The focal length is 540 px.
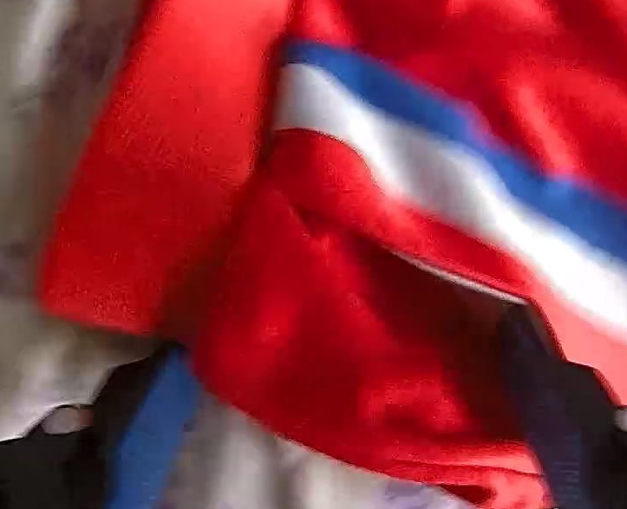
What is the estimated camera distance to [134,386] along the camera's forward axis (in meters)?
0.09

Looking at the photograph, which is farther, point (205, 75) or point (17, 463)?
point (205, 75)

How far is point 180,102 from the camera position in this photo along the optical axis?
10.8cm

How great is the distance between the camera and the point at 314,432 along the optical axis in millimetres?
102

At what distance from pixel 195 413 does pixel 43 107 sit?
0.08 meters

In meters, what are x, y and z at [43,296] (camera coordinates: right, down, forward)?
(-0.057, 0.010, 0.102)

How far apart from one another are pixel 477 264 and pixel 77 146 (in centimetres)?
9.5

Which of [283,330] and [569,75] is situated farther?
[569,75]

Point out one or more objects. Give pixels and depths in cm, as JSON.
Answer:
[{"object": "red pants", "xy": [444, 98], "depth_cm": 12.1}]

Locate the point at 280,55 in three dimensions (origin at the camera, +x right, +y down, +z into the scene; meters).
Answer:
(-0.008, -0.047, 0.121)

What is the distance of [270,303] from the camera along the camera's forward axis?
4.19 inches

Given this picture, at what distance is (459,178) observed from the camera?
114mm

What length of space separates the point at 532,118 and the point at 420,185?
3.8 cm

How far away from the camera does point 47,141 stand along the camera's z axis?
4.45 inches

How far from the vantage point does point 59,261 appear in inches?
4.09

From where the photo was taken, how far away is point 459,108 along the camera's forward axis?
0.12m

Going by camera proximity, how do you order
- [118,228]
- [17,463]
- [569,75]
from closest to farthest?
[17,463] → [118,228] → [569,75]
